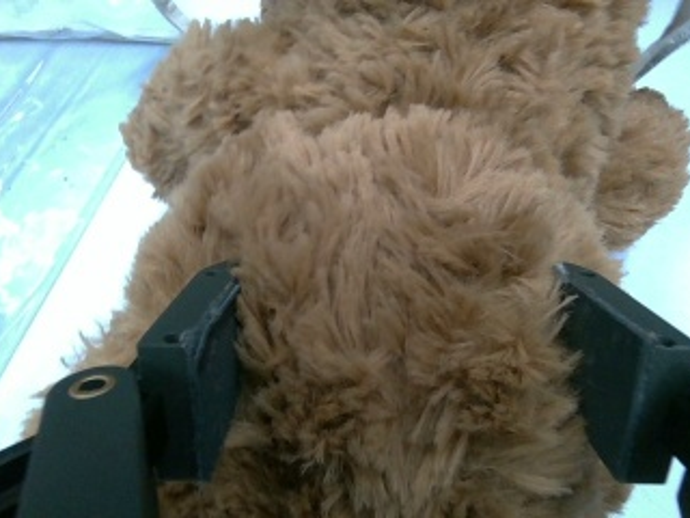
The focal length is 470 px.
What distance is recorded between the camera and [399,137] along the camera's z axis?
0.316ft

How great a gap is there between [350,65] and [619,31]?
2.99 inches

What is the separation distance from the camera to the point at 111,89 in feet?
0.959

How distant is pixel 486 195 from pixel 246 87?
0.081m

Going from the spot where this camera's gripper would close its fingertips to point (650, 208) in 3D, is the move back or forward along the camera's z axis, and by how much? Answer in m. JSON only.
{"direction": "forward", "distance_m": 0.050}

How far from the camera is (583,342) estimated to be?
80 millimetres

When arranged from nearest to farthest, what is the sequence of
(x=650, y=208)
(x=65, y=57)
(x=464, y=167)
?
1. (x=464, y=167)
2. (x=650, y=208)
3. (x=65, y=57)

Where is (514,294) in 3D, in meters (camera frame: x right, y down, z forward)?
(0.031, 0.006, 0.084)

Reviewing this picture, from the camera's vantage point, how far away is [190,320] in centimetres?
7.2

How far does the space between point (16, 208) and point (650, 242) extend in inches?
12.44

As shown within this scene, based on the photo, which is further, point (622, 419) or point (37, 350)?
point (37, 350)

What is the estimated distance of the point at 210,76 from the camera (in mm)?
144

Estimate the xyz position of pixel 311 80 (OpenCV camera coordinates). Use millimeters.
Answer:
(-9, -48, 127)

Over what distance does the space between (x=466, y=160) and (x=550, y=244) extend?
0.023 meters

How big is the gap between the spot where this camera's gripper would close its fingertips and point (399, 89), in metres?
0.050

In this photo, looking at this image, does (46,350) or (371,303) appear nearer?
(371,303)

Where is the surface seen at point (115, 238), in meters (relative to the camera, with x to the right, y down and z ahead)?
(-0.116, -0.010, 0.237)

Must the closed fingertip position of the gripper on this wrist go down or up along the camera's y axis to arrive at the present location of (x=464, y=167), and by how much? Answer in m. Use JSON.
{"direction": "up", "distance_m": 0.026}

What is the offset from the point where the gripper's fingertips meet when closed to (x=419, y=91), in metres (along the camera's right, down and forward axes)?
(0.007, -0.049, 0.003)

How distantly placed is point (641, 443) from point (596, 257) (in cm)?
4.2

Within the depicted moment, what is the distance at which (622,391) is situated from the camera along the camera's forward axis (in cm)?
7.0

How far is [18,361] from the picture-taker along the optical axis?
0.214 m

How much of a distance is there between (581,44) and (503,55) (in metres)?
0.019

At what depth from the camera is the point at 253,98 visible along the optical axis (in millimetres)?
133

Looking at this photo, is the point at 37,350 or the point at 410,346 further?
the point at 37,350

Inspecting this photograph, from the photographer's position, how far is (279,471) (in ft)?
0.268

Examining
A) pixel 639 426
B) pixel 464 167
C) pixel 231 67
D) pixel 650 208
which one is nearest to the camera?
pixel 639 426
